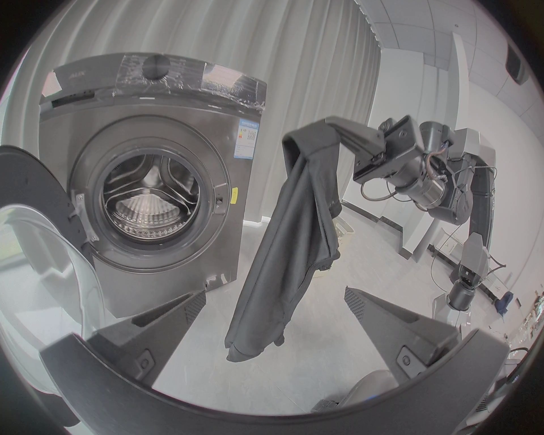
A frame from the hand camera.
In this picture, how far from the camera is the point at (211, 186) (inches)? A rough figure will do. 16 in
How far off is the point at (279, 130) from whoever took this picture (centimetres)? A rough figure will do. 91 cm
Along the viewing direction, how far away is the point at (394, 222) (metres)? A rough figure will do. 2.00 m
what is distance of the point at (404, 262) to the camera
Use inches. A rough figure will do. 46 in
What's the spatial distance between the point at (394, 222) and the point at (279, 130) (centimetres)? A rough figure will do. 236 cm
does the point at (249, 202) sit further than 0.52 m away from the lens yep
